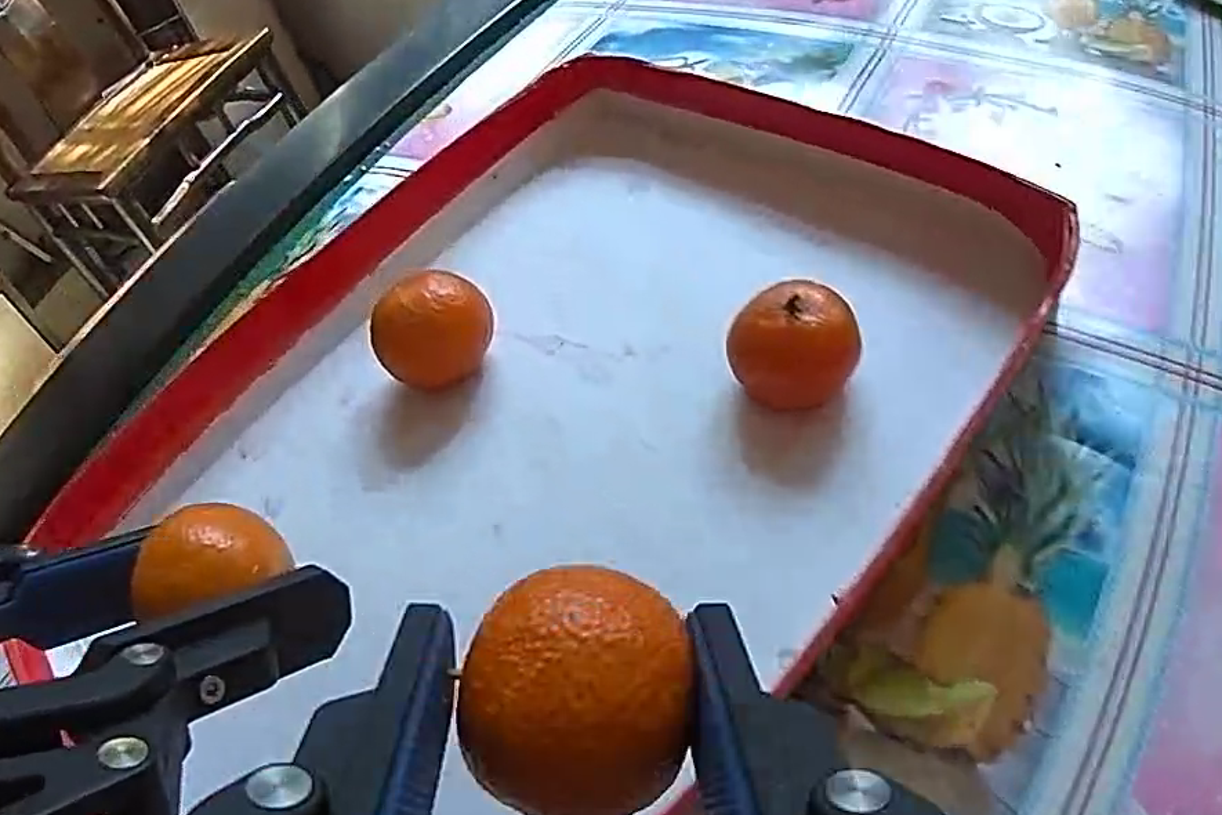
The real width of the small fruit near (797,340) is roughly 3.3 cm.
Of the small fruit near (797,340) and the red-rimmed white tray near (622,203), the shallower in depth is the small fruit.
